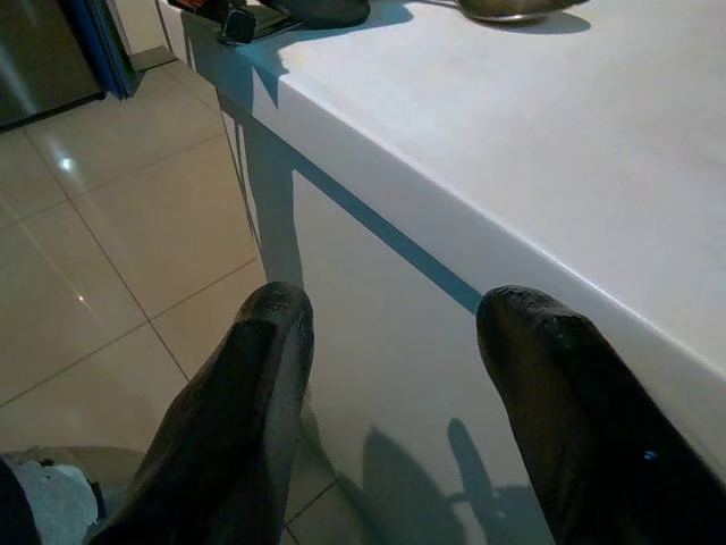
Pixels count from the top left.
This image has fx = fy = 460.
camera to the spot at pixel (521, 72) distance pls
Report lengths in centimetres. Around 22.4 centimetres.
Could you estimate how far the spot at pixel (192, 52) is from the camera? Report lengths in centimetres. Around 28.3 centimetres.
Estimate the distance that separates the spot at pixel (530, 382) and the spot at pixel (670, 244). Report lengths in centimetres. Around 10.4 centimetres.
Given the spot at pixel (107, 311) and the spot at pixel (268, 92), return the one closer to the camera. The spot at pixel (268, 92).
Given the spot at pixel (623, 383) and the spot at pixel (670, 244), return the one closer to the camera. The spot at pixel (623, 383).
